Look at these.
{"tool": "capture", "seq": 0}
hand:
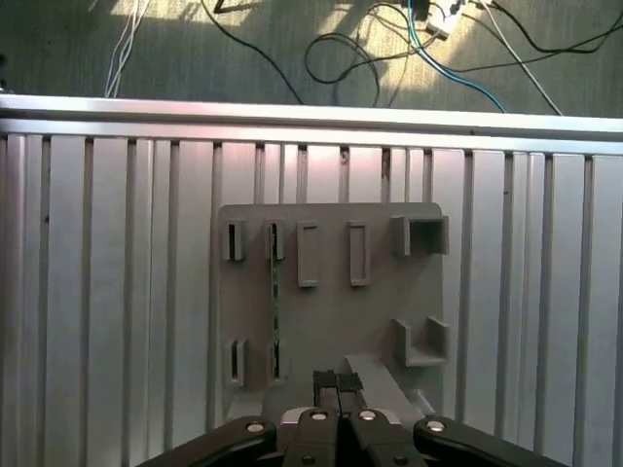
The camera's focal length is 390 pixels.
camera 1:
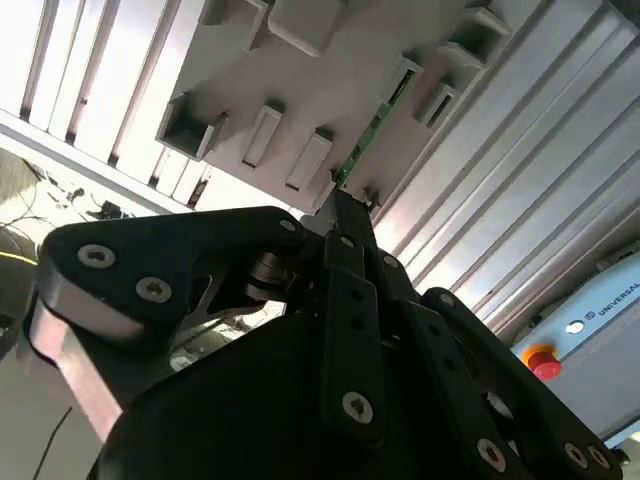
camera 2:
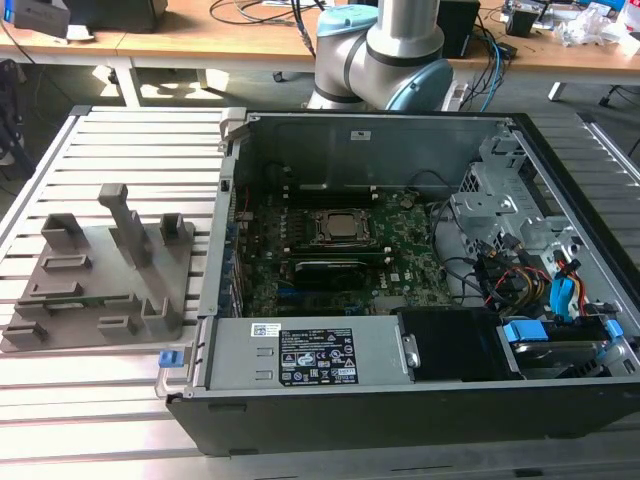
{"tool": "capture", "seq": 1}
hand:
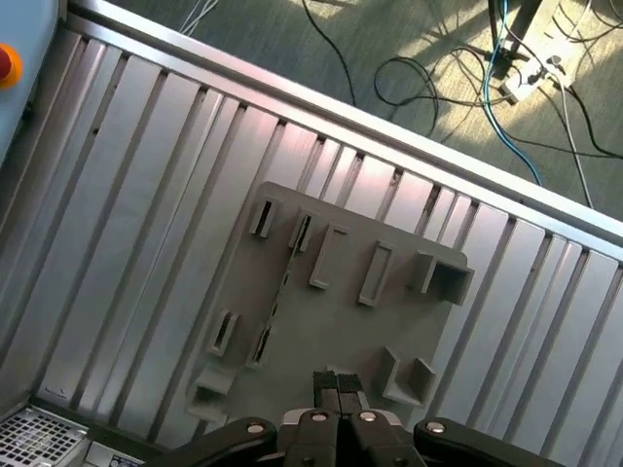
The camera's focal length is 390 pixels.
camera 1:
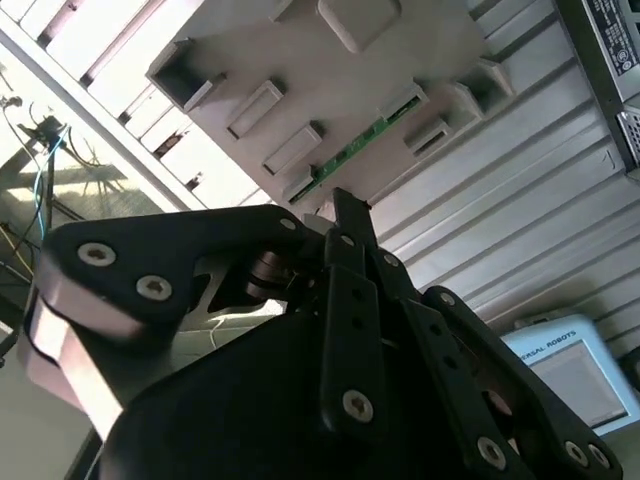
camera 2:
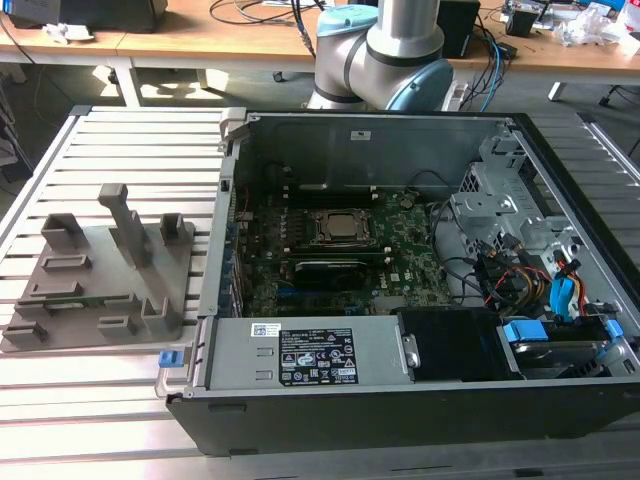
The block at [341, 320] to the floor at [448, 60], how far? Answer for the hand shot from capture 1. About 112.4 cm apart.
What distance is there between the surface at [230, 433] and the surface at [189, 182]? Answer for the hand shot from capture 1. Close to 29.6 cm.
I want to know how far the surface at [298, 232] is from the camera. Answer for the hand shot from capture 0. 34.4 cm.
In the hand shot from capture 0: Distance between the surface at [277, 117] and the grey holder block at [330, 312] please roughly 18.8 cm
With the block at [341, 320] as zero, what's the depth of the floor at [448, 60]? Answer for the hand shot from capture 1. 83.7 cm more distance.
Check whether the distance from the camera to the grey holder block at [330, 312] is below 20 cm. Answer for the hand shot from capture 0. No
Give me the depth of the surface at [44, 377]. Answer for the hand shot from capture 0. It's roughly 35.9 cm from the lens.
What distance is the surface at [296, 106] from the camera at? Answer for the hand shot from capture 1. Depth: 36.7 cm.
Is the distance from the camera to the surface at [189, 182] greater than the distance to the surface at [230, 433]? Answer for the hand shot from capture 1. Yes
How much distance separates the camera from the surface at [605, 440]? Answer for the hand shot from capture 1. Its depth is about 37.2 cm.
